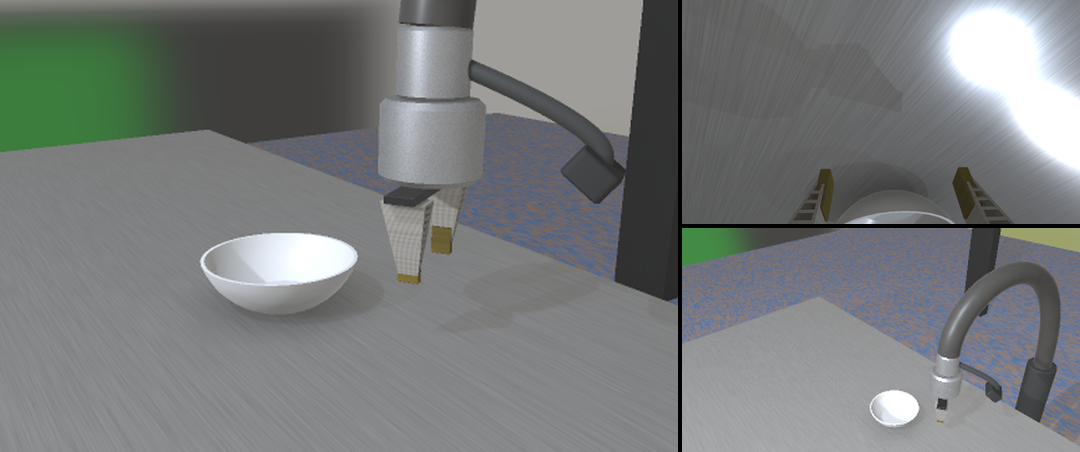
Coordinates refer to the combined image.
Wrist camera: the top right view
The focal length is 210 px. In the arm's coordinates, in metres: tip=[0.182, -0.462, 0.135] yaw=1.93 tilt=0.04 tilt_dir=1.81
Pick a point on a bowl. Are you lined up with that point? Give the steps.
Bowl: pixel (893, 206)
Spot straight below the gripper: (887, 122)
Error right in the image ≈ 0.004 m
Error up in the image ≈ -0.063 m
Image right, in the arm's axes = (cos(yaw), sin(yaw)) = (cos(1.93), sin(1.93)) = (-0.352, 0.936)
Image up, in the arm's axes = (-sin(yaw), cos(yaw)) = (-0.936, -0.352)
Move = error right * image right + error up * image up = 0.004 * (-0.352, 0.936) + (-0.063) * (-0.936, -0.352) = (0.058, 0.026) m
New position = tip + move = (0.182, -0.462) + (0.058, 0.026) = (0.240, -0.436) m
Length of the move = sqrt(0.058^2 + 0.026^2) = 0.064 m
Lined up (within 0.02 m)? 0.064 >= 0.02, so no
